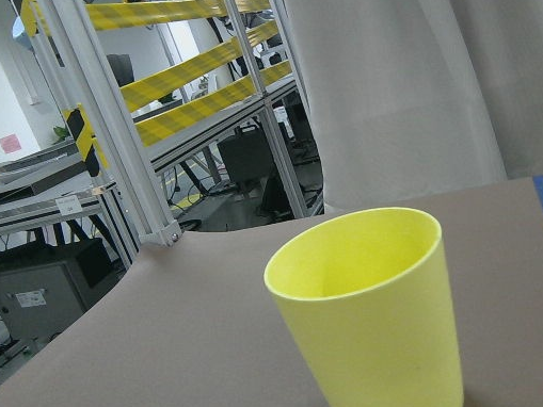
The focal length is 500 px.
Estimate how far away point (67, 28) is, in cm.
48.9
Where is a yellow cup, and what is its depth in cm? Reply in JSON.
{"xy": [346, 331], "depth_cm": 18.7}
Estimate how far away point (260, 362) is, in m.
0.311
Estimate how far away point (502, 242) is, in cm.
35.2
